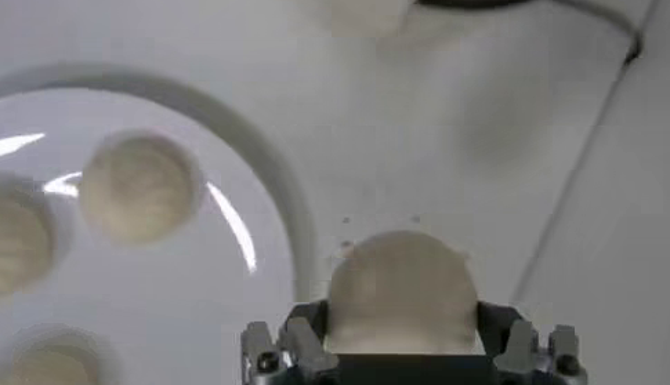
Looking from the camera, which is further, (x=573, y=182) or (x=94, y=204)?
(x=573, y=182)

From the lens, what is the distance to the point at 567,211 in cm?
49.2

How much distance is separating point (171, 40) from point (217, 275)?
0.21 metres

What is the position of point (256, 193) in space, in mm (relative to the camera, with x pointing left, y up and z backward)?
(72, -2, -432)

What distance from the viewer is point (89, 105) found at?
15.64 inches

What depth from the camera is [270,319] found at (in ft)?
1.46

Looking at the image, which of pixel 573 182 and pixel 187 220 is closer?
pixel 187 220

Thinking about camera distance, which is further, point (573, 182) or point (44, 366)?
point (573, 182)

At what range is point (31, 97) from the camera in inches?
15.22

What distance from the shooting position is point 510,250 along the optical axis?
1.595 ft

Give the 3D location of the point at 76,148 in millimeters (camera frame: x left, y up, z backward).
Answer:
(216, 37, -404)

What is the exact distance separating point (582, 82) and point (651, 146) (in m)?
0.12

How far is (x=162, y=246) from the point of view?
0.43 meters

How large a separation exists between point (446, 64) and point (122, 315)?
15.44 inches

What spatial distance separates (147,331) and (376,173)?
0.26m

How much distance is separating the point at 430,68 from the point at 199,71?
0.22m

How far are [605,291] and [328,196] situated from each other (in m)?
0.36

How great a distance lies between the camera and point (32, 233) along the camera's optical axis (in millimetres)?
408

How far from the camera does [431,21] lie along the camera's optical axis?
44.7 centimetres

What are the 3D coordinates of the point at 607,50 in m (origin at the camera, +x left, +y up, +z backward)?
(-0.307, 0.161, -0.483)

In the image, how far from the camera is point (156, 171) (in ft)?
1.36
